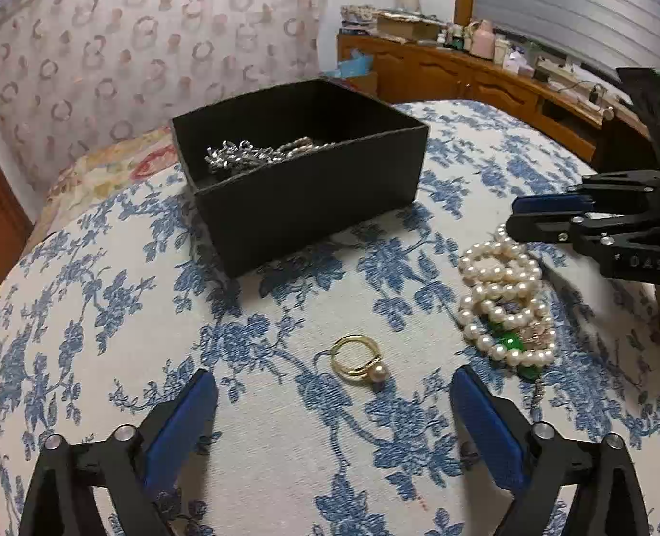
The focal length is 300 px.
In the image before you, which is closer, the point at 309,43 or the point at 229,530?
the point at 229,530

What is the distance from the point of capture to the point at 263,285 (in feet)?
0.483

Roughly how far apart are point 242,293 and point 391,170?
0.103m

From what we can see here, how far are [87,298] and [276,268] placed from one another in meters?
0.132

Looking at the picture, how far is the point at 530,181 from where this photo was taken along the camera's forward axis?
217 millimetres

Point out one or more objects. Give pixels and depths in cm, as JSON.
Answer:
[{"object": "pearl", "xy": [360, 358], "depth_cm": 12.1}, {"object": "wooden sideboard", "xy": [478, 81], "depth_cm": 106.6}, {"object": "black box", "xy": [307, 171], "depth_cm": 12.7}]

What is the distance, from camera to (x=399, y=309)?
13.6cm

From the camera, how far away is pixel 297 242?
156 mm

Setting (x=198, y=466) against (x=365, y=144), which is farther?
(x=365, y=144)

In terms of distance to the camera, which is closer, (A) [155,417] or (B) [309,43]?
(A) [155,417]

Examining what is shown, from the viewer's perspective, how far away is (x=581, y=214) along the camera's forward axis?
0.400 ft

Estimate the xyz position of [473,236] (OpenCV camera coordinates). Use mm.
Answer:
(89, -21, 169)

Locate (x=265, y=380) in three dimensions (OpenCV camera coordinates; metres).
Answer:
(-0.027, 0.047, 0.115)

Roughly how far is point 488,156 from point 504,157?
2.0 centimetres

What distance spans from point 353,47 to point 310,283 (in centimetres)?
215.2

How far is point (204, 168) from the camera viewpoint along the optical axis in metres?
0.210

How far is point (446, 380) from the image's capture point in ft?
0.368

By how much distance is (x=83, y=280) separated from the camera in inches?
6.07
